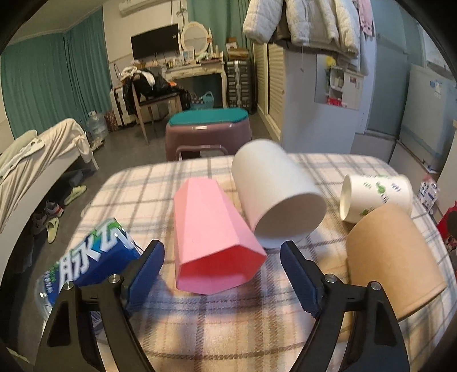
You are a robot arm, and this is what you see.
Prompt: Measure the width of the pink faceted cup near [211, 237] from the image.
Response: 2.1 in

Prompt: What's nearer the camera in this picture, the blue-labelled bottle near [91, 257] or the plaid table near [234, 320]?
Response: the blue-labelled bottle

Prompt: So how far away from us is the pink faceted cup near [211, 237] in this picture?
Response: 4.2 in

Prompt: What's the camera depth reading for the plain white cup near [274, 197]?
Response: 4.8 in

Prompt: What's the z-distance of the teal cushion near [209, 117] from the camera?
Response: 24.1 in

